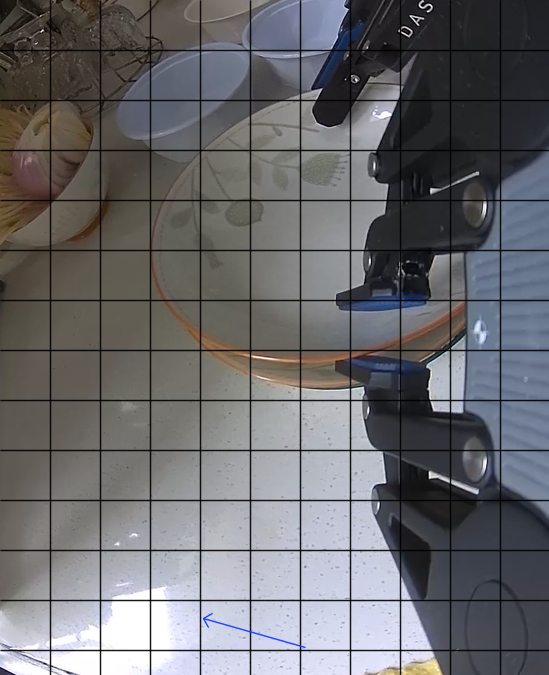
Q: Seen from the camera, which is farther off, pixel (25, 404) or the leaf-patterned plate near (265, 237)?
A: pixel (25, 404)
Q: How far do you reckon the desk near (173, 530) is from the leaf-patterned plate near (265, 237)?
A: 6.5 inches
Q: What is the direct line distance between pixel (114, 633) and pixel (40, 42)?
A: 19.6 inches
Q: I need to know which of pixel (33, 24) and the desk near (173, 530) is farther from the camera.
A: pixel (33, 24)
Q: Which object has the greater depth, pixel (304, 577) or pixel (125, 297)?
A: pixel (125, 297)
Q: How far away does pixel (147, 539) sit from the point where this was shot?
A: 8.6 inches
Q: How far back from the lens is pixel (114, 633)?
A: 7.9 inches
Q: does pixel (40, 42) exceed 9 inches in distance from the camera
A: yes
